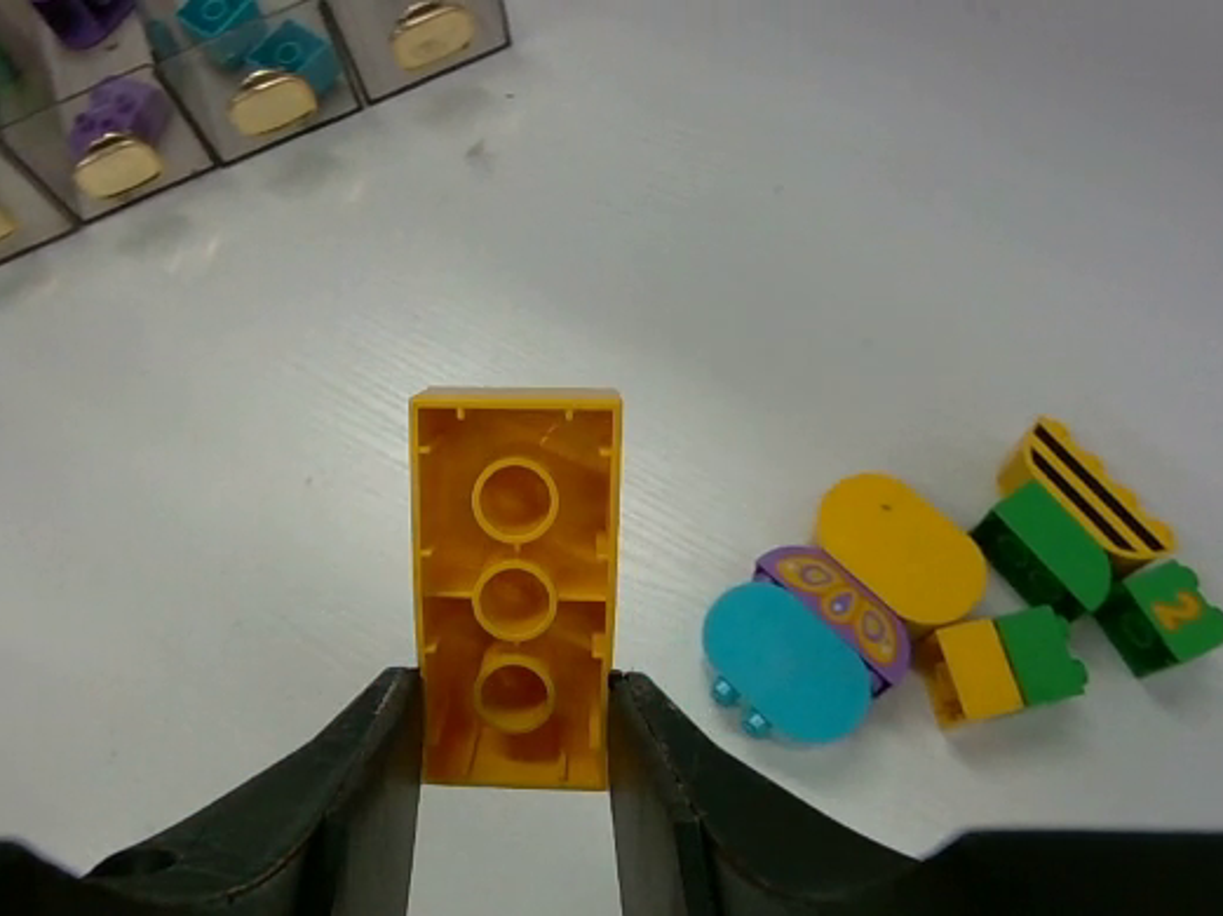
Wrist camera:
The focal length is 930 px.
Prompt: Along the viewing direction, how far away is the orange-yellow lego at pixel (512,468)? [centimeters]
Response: about 13.7cm

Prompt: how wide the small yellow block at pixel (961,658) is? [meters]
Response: about 0.030m

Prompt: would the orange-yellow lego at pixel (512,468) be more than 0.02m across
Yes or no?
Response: yes

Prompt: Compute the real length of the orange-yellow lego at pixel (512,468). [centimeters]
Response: about 6.3cm

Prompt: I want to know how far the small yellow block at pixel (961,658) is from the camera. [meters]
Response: about 0.306m

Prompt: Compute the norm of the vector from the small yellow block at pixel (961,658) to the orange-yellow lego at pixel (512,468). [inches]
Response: about 9.1in

